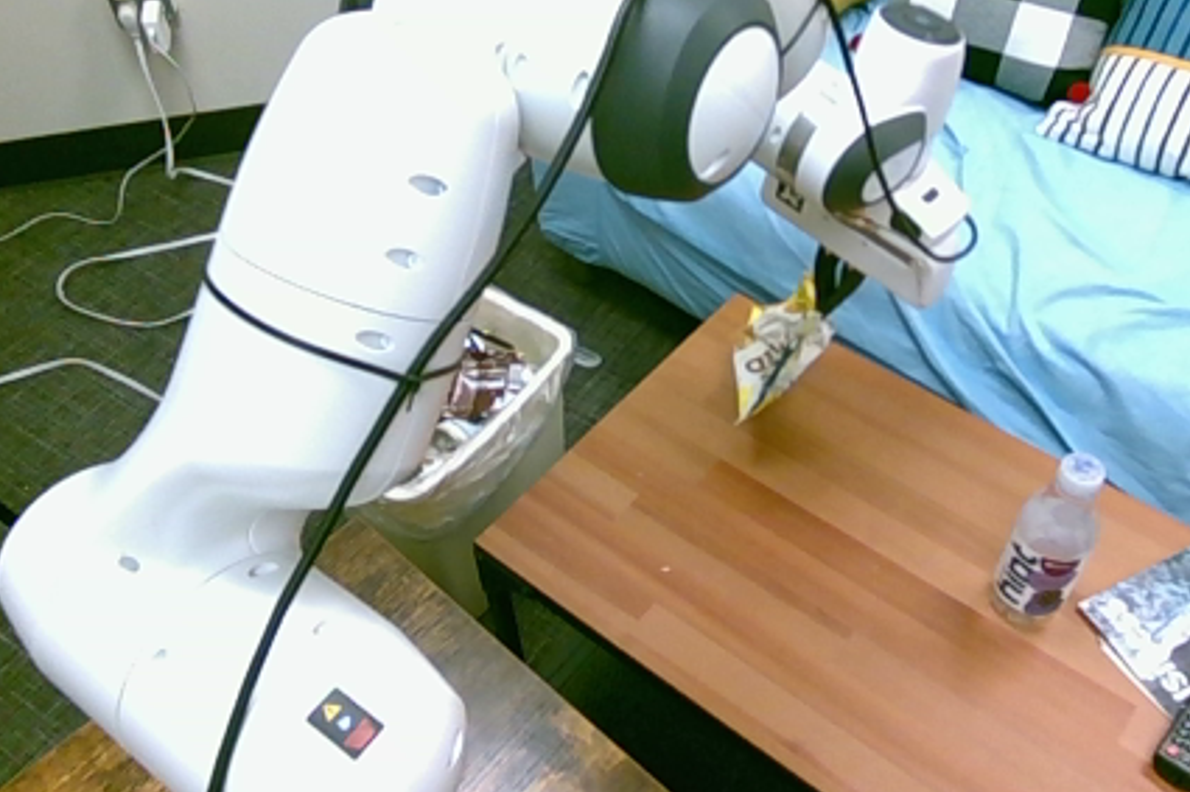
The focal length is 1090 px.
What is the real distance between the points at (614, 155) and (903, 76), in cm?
43.7
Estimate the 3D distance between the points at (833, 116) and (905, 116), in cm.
6.0
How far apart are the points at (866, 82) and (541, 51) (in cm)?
42.7
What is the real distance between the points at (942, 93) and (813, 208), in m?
0.19
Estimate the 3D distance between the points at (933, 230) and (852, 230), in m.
0.10
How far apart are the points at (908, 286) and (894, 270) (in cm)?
2.0
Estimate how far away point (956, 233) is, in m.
0.96
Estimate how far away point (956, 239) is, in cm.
96.0
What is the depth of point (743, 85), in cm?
45.2
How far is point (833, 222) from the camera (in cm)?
101.6
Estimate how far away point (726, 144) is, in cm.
46.1
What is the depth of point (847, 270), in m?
1.05
